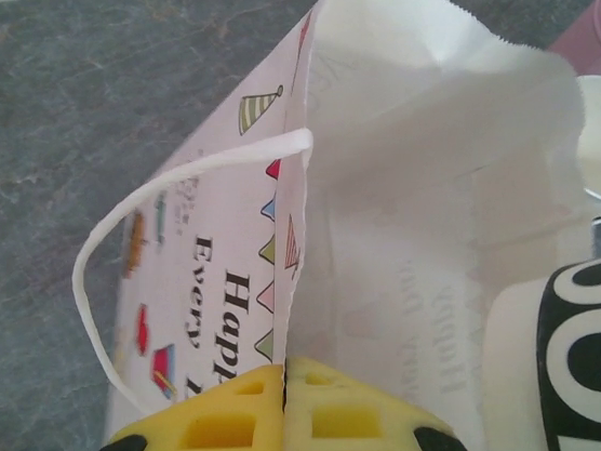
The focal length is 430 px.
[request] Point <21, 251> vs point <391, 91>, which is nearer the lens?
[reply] Point <391, 91>.
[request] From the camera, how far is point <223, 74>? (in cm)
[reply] About 44.9 cm.
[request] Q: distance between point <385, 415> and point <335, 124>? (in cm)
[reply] About 13.6 cm.
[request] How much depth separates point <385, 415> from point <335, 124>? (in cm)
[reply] About 11.5 cm.
